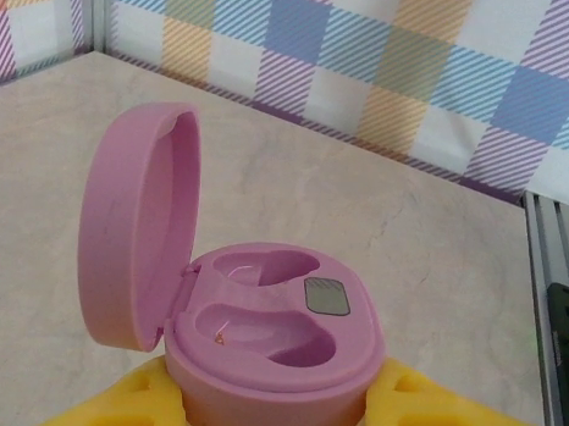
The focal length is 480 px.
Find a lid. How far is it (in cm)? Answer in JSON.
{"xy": [139, 138], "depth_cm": 7.2}
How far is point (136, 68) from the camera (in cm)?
76.4
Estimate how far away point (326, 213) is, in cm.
55.5
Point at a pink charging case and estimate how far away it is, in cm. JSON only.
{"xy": [275, 346], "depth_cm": 8.6}
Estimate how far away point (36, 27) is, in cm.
70.4
